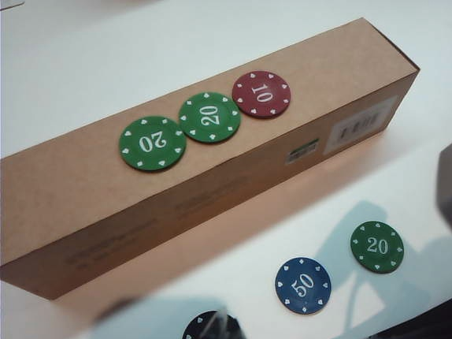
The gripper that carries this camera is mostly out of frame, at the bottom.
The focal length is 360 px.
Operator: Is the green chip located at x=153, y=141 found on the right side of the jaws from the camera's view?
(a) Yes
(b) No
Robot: (b)
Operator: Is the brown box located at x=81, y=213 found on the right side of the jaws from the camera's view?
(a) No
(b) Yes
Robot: (a)
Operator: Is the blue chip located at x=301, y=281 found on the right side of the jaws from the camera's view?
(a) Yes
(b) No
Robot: (a)
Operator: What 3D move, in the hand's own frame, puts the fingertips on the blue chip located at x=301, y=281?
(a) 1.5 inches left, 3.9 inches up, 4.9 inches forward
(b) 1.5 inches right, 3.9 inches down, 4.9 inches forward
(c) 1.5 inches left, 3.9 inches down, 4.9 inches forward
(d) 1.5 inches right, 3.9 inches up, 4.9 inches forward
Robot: (b)
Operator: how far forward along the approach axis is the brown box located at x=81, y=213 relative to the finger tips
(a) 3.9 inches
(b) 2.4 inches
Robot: (a)
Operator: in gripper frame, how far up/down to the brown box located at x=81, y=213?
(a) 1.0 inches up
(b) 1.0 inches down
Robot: (b)
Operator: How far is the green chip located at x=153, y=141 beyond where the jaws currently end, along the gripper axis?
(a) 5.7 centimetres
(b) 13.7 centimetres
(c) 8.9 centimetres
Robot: (b)
